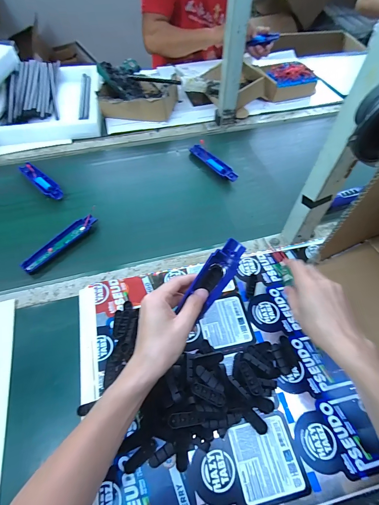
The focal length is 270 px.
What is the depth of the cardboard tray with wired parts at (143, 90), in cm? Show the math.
Opposite edges: (96, 93), (178, 93)
Real size ≈ 25.2 cm
Size in pixels = 178 - 96 = 82 px
Depth = focal length · real size / size in pixels = 270 · 25.2 / 82 = 83.0 cm
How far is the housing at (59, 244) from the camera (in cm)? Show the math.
Opposite edges: (24, 270), (94, 217)
Real size ≈ 18.3 cm
Size in pixels = √((94 - 24)² + (270 - 217)²) = 88 px
Depth = focal length · real size / size in pixels = 270 · 18.3 / 88 = 56.1 cm
